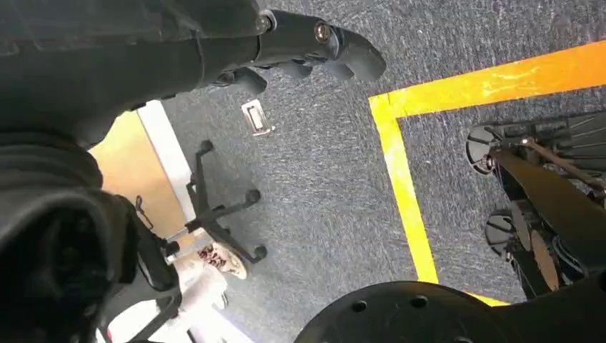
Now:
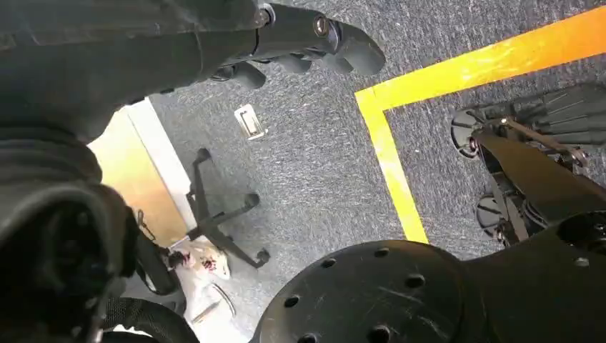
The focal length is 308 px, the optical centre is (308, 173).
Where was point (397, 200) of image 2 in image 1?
[403, 209]
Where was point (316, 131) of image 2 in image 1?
[324, 133]
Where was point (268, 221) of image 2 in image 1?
[268, 217]
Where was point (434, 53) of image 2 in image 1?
[456, 65]
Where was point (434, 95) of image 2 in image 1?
[452, 107]
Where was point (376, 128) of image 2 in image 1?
[388, 135]
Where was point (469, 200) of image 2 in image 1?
[478, 216]
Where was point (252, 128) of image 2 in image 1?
[258, 124]
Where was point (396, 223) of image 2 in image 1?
[400, 231]
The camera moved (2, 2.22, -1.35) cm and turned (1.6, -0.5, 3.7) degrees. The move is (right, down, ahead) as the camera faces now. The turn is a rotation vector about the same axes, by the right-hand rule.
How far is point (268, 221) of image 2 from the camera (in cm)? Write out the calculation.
Same point in image 1: (268, 217)
Lens distortion: small
Corrected for the turn = (268, 217) rotated by (-1.6, 0.5, -3.7) degrees = (274, 228)
Disparity in y = 228 − 221 = 7 px, too small to triangulate
Estimated depth ≈ 100.4 cm
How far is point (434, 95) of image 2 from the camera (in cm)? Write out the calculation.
Same point in image 1: (452, 107)
Lens distortion: small
Corrected for the turn = (452, 107) rotated by (-1.6, 0.5, -3.7) degrees = (450, 106)
Disparity in x = 450 − 434 = 16 px
Pixels from centre = 450 − 308 = 142 px
Depth = (focal length × move right − pixels from centre × move ahead) / disparity = (308 × 2 − 142 × (-1.35)) / 16 = (616 − (-191.7)) / 16 = 807.7 / 16 = 50.5 cm
